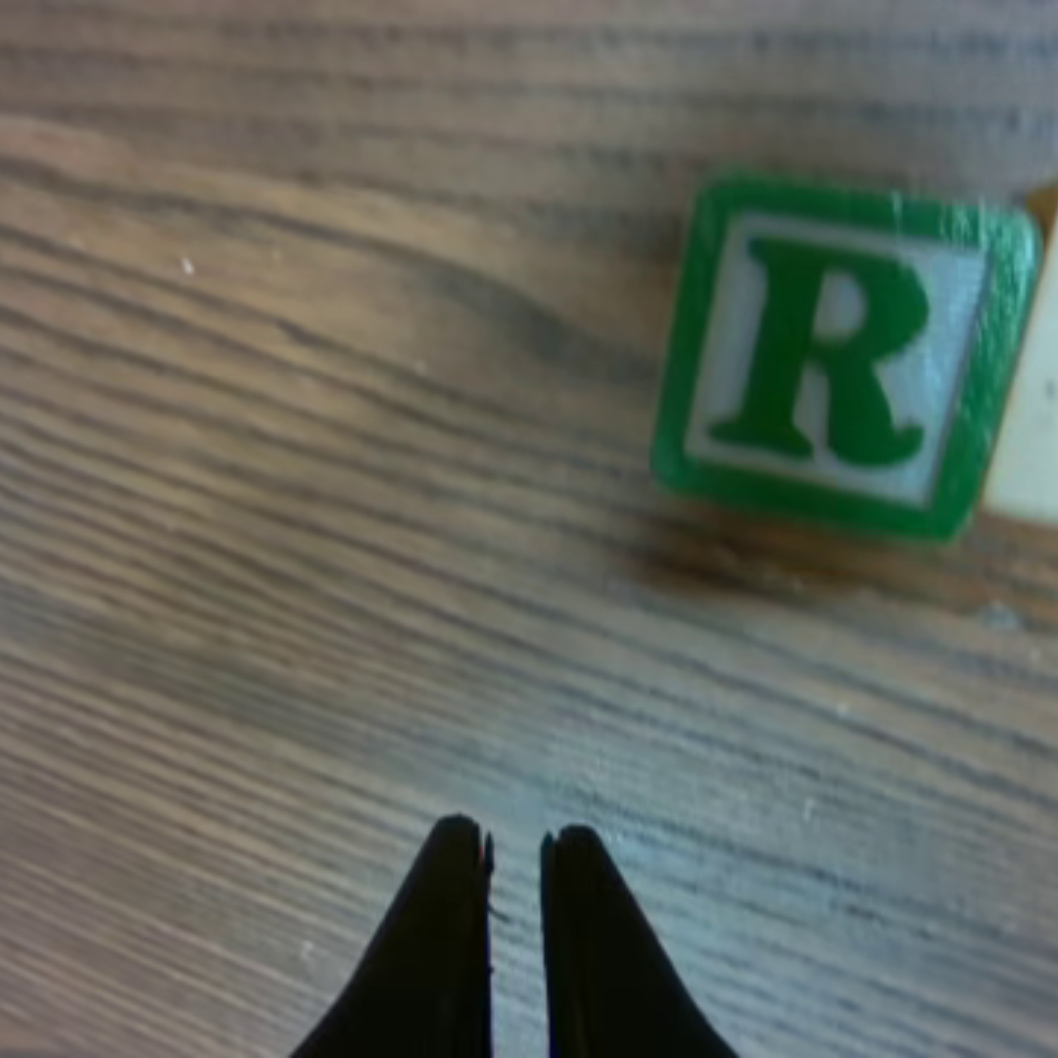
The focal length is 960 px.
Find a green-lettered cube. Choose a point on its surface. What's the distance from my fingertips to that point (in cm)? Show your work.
Where the fingertips would meet: at (545, 875), depth ≈ 9.5 cm
Green-lettered cube: at (853, 289), depth ≈ 8.4 cm
Ahead = object depth − fingertip depth = 8.4 − 9.5 = -1.1 cm
Right of the fingertips ≈ 2.7 cm
Down from the fingertips ≈ -5.6 cm
Total distance = √(ahead² + right² + down²) = √((-1.1)² + 2.7² + (-5.6)²) = 6.3 cm
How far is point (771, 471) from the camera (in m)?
0.089
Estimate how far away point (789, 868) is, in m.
0.130
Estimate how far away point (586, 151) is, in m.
0.117
